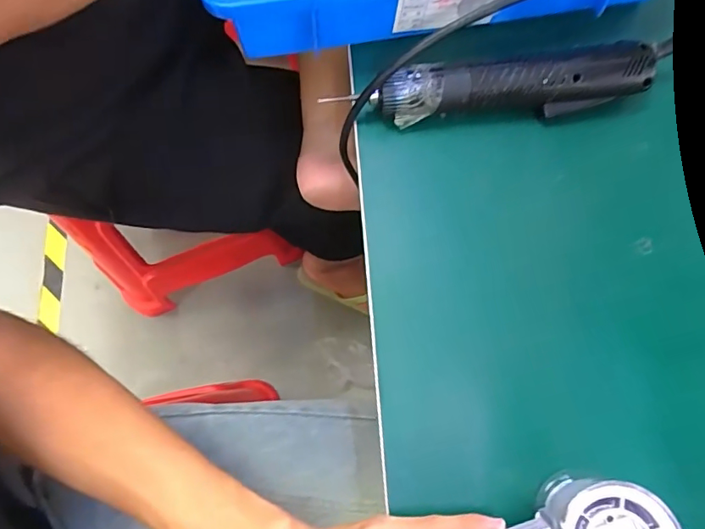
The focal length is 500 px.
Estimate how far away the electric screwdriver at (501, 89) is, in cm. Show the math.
Edges: (370, 104), (655, 71)
Actual size across the line of sight ≈ 20.9 cm
Apparent size = sqrt((655 - 370)^2 + (104 - 71)^2) = 287 px
Depth = focal length * actual size / apparent size = 500 * 20.9 / 287 = 36.4 cm
